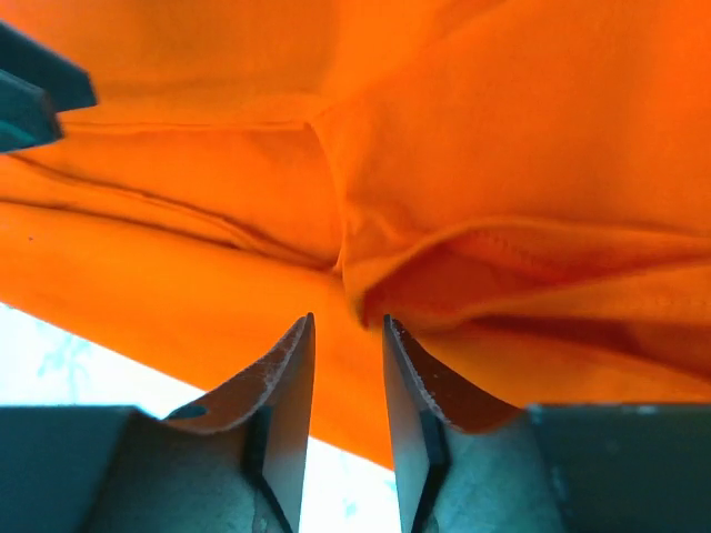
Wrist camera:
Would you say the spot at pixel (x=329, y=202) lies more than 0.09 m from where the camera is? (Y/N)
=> Y.
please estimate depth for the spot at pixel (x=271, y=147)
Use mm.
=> About 197 mm.
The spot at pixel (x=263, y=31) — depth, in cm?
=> About 19.0 cm.
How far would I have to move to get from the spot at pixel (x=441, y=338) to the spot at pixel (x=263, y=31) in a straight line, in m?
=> About 0.152 m.
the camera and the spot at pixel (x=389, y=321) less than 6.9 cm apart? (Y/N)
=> N.
